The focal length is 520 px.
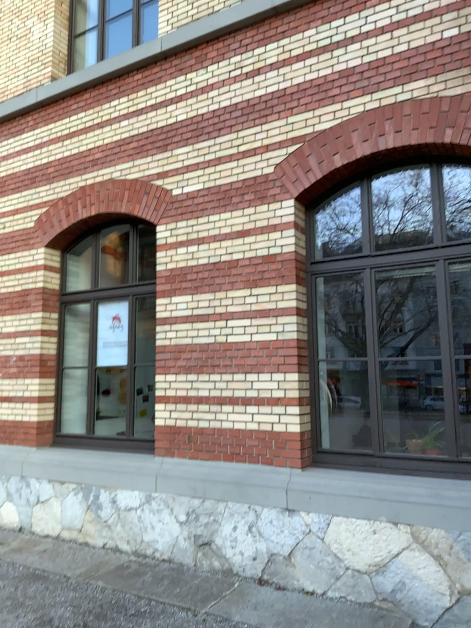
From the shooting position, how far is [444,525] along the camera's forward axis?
367 cm

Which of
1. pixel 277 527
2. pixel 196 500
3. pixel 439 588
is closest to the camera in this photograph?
pixel 439 588

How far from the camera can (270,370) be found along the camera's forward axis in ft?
15.0

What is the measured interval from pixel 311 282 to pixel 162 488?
7.74 feet

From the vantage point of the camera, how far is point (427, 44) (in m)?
4.23

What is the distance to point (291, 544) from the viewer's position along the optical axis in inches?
165

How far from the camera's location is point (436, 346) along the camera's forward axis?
13.8ft

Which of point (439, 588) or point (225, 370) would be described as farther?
point (225, 370)

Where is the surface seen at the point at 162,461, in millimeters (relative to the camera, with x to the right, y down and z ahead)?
(-687, 1458, 4961)

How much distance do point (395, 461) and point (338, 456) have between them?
1.52ft

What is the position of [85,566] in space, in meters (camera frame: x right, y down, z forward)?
(-1.25, 2.18, 4.40)

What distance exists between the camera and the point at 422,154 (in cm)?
428

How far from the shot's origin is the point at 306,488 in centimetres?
420

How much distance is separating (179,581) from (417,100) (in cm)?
430

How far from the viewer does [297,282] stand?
456cm

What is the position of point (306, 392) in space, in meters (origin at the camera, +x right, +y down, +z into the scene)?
(0.61, 0.73, 4.46)

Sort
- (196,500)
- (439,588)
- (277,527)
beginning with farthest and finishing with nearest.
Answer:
(196,500) > (277,527) > (439,588)

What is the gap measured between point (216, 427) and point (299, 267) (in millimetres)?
1639

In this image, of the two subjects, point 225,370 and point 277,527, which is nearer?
point 277,527

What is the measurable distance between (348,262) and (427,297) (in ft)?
2.32

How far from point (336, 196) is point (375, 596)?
3.24 m

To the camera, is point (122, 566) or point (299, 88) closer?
point (122, 566)

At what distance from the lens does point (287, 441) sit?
4.45 m
